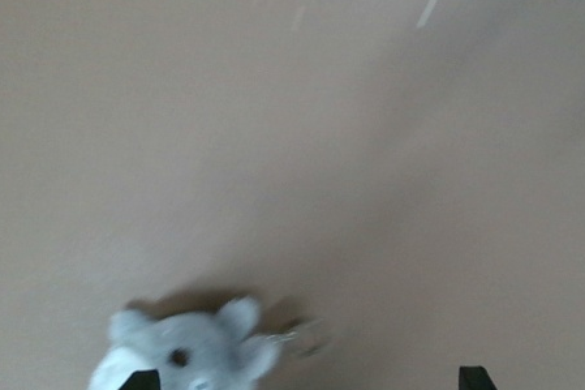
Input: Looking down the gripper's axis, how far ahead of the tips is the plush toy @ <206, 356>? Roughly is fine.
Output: 12cm.
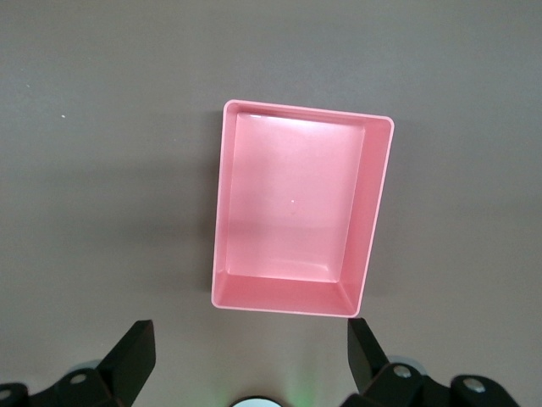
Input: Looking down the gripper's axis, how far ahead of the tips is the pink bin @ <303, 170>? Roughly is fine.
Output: 42cm.
